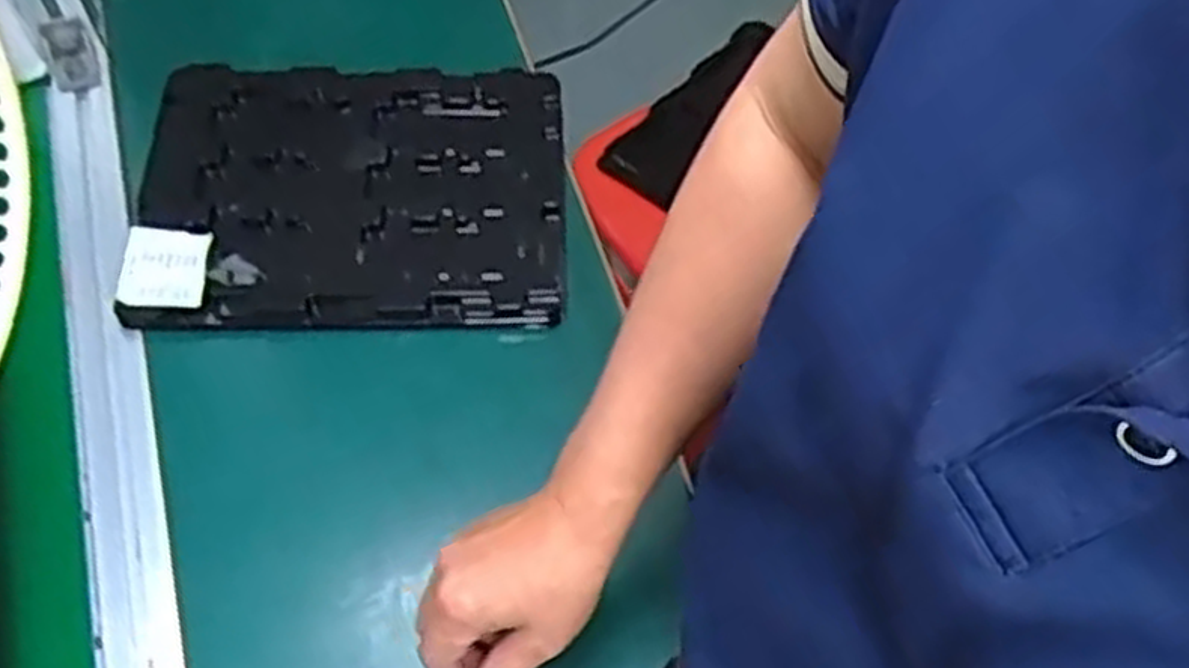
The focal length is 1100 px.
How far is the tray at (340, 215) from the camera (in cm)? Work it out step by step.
Edge pixels: (137, 198), (565, 198)
Physical size: about 29.2 cm
Size in pixels = 565 - 137 = 428 px
Distance = focal length * physical size / size in pixels = 1100 * 29.2 / 428 = 75.0 cm
